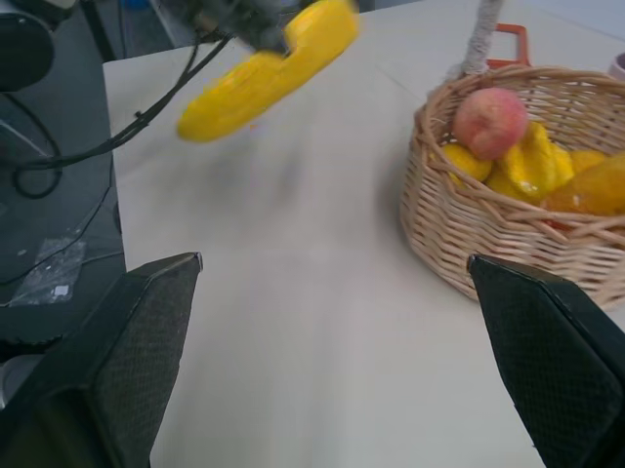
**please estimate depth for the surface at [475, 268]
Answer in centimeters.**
10 cm

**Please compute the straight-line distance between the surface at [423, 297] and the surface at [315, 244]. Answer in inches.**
4 in

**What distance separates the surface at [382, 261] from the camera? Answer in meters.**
0.32 m

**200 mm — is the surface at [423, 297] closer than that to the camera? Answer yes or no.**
no

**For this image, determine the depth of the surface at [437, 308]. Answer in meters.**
0.29 m

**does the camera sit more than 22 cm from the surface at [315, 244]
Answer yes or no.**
yes

